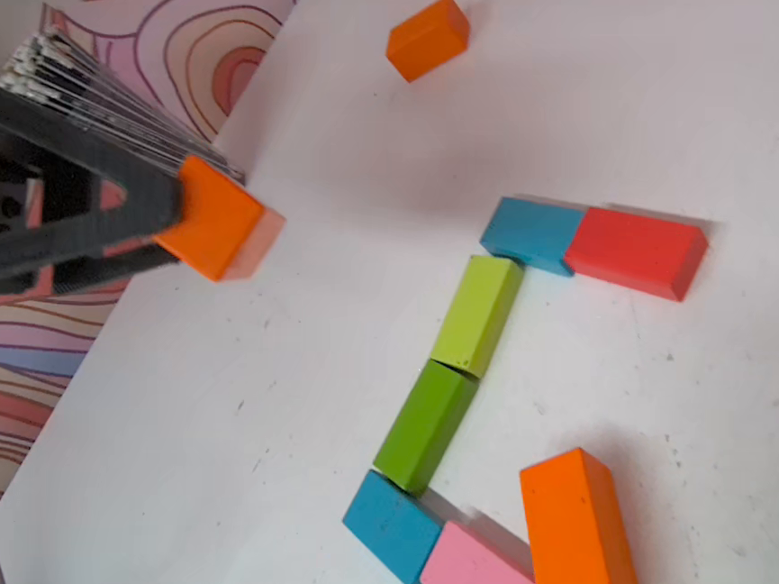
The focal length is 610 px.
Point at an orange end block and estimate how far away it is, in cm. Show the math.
Location: (224, 234)
Edge pixels: (187, 264), (239, 186)
Size in pixels = √((239 - 187)² + (264 - 186)²) = 94 px
Physical size ≈ 3.2 cm
Depth = focal length × physical size / size in pixels = 610 × 3.2 / 94 = 20.8 cm
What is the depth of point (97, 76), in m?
0.499
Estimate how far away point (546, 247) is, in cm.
31.3
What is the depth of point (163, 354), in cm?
54.6
